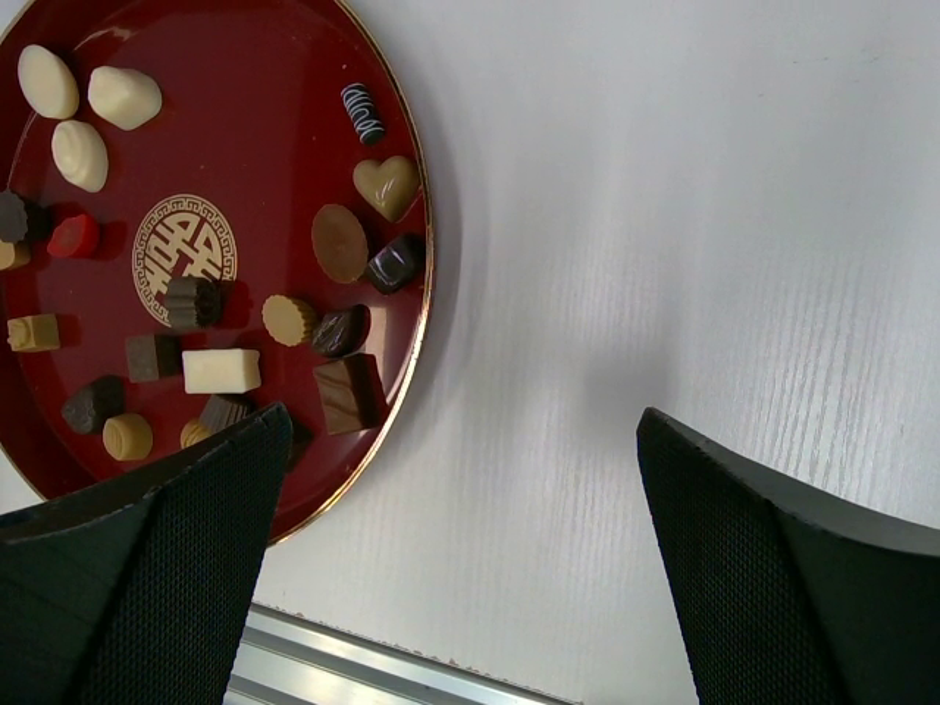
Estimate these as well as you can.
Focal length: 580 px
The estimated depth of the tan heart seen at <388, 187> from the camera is 24.7 centimetres.
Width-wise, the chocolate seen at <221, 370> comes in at 2.0 centimetres.
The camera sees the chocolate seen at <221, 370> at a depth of 27.4 centimetres.
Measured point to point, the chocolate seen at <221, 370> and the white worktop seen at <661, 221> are 20.9 centimetres apart.
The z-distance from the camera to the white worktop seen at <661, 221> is 22.5 centimetres.
